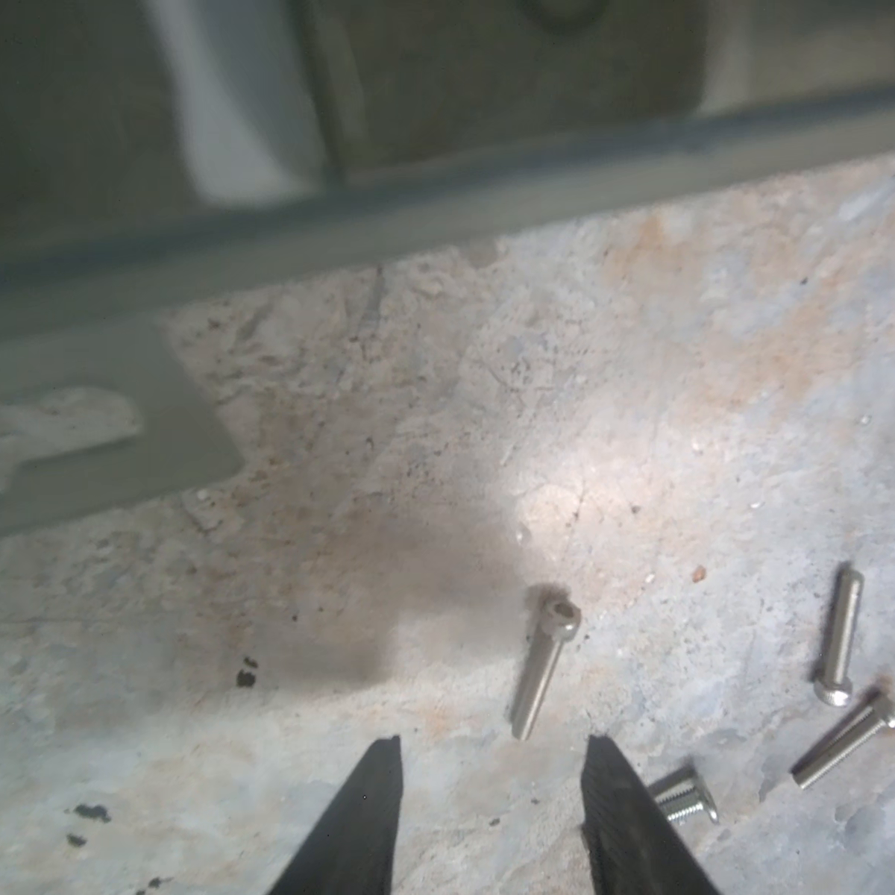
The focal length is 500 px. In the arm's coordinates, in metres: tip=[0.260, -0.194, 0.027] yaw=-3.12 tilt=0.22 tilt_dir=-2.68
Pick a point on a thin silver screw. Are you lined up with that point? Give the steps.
Thin silver screw: at (559, 617)
Where the gripper would land: (477, 678)
Offset right in the picture ≈ 0.017 m
Offset up in the picture ≈ 0.017 m
Picture right, in the arm's axes = (cos(yaw), sin(yaw)) = (cos(-3.12), sin(-3.12)) = (-1.000, -0.022)
Picture up, in the arm's axes = (-sin(yaw), cos(yaw)) = (0.022, -1.000)
Move = offset right * picture right + offset up * picture up = 0.017 * (-1.000, -0.022) + 0.017 * (0.022, -1.000) = (-0.017, -0.017) m
New position = tip + move = (0.260, -0.194) + (-0.017, -0.017) = (0.243, -0.211) m
Length of the move = sqrt((-0.017)^2 + (-0.017)^2) = 0.024 m
Lined up (within 0.02 m)? 0.024 >= 0.02, so no
